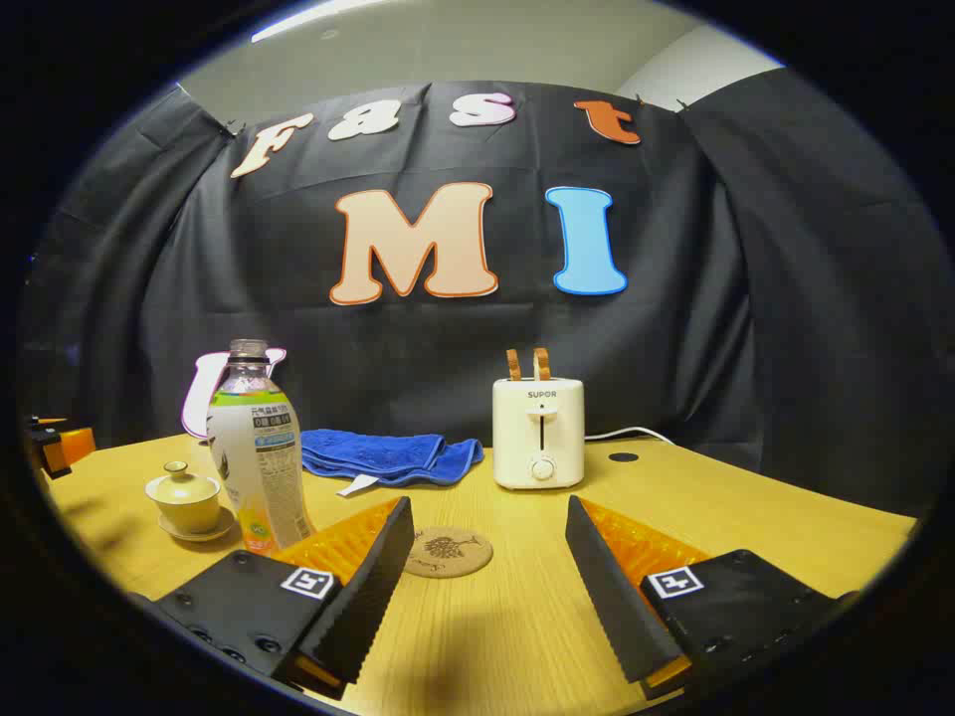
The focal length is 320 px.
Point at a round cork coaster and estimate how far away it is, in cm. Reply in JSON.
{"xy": [451, 553], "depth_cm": 26.6}
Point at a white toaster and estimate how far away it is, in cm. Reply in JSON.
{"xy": [539, 406], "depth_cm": 40.9}
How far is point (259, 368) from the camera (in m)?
0.164
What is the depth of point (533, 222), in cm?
72.8
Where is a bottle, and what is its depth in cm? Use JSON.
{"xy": [252, 421], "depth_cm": 14.2}
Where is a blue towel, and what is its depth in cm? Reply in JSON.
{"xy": [402, 460], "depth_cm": 54.0}
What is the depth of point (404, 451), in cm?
57.1
